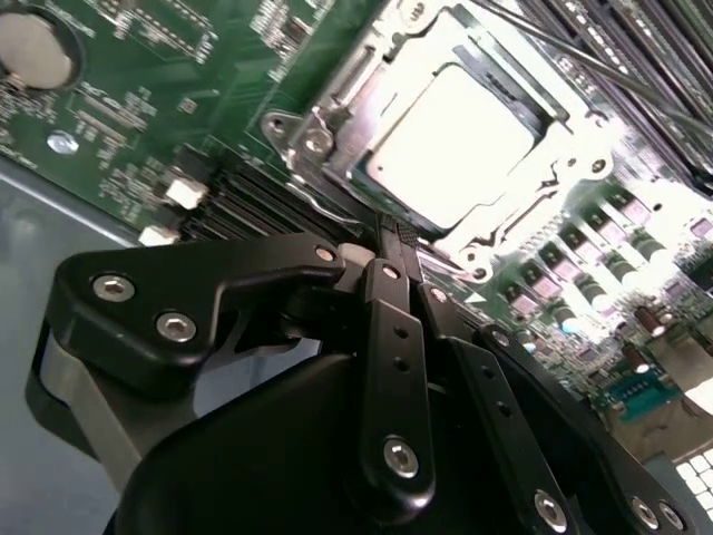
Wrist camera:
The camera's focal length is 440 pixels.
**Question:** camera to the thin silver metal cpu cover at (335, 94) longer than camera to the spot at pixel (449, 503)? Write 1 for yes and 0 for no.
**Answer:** 1

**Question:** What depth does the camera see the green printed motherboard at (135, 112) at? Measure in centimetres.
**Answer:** 13.7cm

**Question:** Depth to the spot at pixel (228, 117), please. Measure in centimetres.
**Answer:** 13.9cm

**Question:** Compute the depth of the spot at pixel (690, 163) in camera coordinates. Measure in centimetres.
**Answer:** 14.7cm

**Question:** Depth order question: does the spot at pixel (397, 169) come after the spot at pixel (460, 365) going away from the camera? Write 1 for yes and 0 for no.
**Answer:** 1

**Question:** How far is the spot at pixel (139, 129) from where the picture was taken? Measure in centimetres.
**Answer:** 14.0cm

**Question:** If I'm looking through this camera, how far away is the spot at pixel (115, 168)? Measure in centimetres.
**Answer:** 14.7cm

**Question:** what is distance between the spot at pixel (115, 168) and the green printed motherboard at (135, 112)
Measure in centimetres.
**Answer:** 2.2cm

